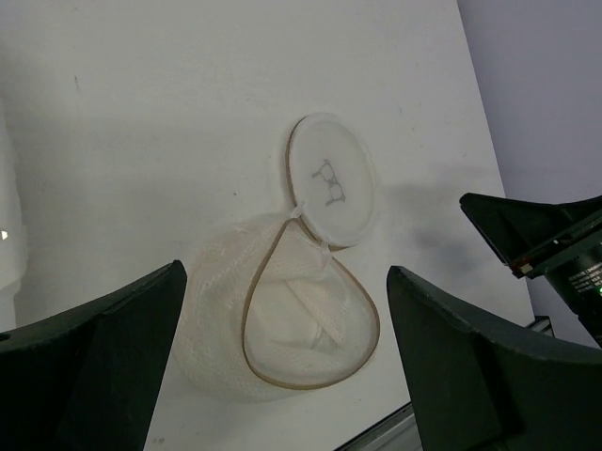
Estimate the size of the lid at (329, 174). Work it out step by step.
Real size ≈ 16.8 cm
Edges: (316, 114), (346, 246)
Size in the image = sqrt((346 - 316)^2 + (246 - 114)^2) = 135 px
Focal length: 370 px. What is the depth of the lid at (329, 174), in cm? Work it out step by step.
Distance = focal length * real size / size in the image = 370 * 16.8 / 135 = 46.0 cm
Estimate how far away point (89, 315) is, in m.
0.091
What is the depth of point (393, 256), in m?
0.498
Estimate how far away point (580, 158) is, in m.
0.670
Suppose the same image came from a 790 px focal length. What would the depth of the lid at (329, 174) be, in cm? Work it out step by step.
Distance = focal length * real size / size in the image = 790 * 16.8 / 135 = 98.3 cm
